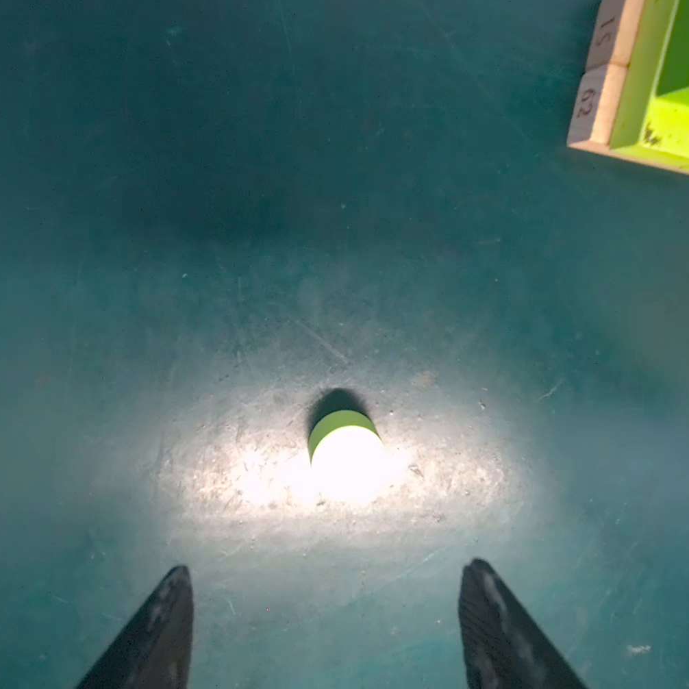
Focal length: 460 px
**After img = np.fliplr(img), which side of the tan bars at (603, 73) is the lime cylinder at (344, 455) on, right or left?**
right

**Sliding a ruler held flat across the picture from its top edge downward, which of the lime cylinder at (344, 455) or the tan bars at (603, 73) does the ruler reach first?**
the tan bars

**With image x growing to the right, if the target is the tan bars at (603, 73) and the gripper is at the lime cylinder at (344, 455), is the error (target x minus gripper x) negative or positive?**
positive

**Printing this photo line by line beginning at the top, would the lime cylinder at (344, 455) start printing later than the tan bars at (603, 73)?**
yes

